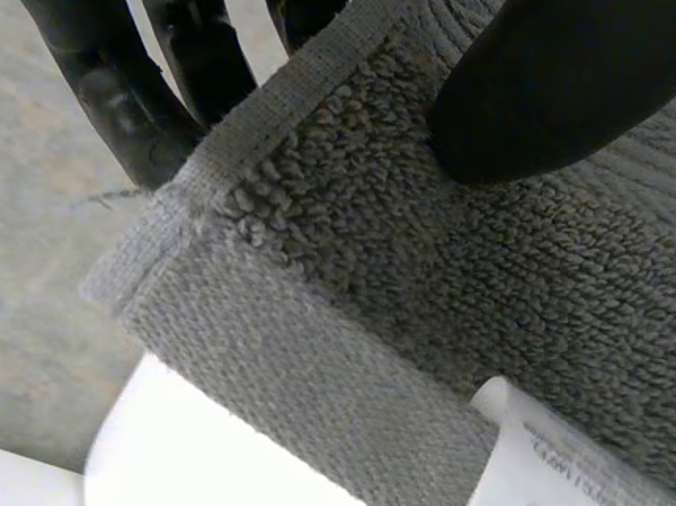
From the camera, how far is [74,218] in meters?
0.594

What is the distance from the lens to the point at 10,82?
0.548 metres

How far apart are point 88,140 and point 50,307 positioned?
165 millimetres

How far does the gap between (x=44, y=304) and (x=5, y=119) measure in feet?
0.573

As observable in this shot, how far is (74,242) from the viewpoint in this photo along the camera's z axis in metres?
0.599

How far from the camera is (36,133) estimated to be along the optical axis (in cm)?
56.5

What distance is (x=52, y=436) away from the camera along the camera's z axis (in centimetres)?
62.9

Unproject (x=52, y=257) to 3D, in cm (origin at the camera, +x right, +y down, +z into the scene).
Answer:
(-26.9, 0.4, 59.3)

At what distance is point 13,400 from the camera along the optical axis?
60.7 cm

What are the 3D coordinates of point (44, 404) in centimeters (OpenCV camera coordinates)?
(-28.6, 14.9, 61.9)

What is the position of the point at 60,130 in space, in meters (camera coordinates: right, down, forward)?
(-0.255, -0.113, 0.573)

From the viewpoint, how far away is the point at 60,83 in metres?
0.564

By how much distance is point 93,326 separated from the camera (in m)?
0.623

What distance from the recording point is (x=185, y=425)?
1.570ft

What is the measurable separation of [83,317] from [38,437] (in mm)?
128
